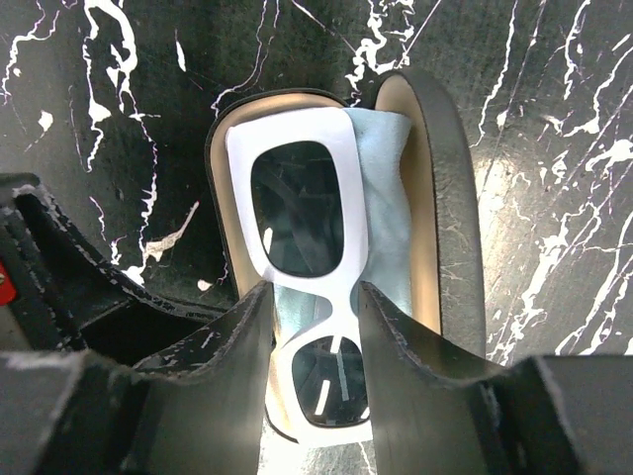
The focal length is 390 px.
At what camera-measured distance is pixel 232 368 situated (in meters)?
0.08

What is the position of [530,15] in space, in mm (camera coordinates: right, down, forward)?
(80, -86, 145)

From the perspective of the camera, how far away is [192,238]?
0.557 ft

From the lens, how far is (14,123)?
15.0 centimetres

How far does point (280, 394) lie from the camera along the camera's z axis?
16.8cm

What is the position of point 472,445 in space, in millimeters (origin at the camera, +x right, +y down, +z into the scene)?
(19, 25, 48)

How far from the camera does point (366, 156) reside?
0.13 meters

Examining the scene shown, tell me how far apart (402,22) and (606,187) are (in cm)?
11.6

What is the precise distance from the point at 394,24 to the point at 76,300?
0.457 ft

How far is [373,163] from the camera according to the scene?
0.13 meters

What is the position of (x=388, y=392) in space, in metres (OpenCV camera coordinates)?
(0.017, 0.037, 0.096)

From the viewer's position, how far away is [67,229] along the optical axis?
83mm

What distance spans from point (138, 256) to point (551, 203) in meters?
0.19

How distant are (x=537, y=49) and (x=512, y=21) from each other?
0.050 feet

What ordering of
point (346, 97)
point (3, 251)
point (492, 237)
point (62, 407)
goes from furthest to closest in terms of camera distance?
point (492, 237)
point (346, 97)
point (3, 251)
point (62, 407)

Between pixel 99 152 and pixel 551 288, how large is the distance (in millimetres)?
213

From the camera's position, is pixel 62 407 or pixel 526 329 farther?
pixel 526 329

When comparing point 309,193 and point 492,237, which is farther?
point 492,237

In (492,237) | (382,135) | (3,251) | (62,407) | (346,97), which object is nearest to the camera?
(62,407)

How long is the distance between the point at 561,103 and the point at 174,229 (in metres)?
0.17

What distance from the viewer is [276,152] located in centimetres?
13.7

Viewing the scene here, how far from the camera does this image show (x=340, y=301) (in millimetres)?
151

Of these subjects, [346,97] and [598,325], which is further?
[598,325]
